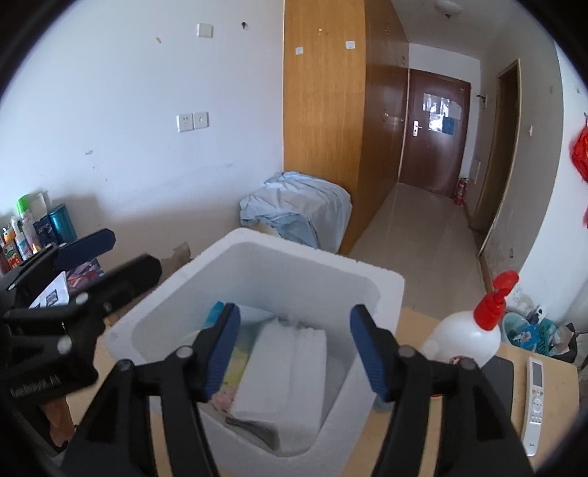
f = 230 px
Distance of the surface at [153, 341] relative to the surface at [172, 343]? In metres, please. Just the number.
0.022
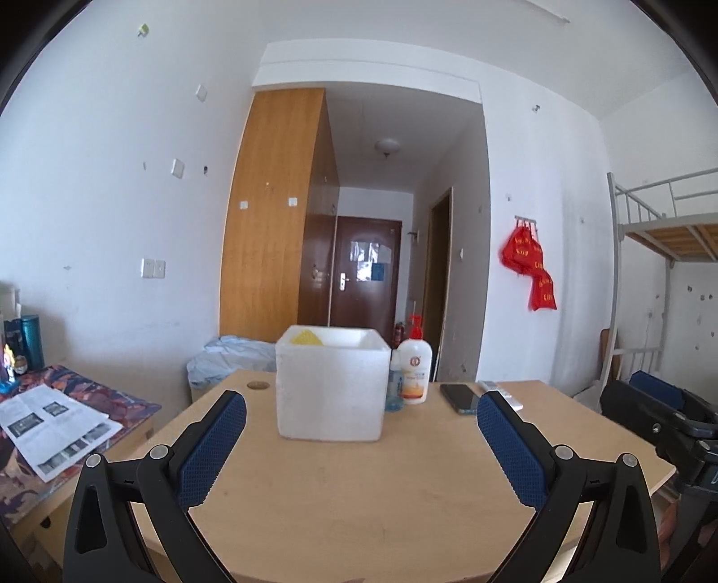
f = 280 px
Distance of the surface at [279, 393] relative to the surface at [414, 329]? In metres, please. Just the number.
0.318
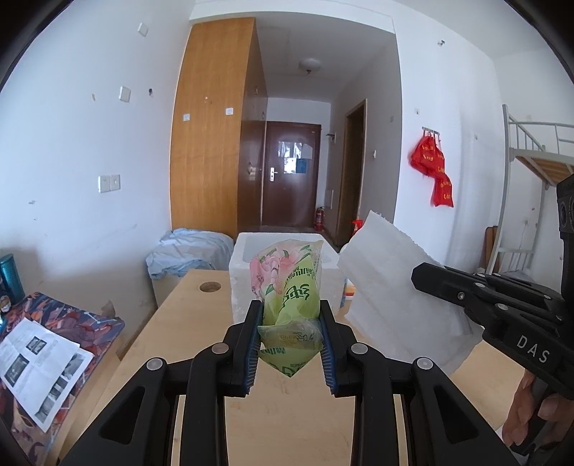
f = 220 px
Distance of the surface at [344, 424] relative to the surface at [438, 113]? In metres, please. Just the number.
2.229
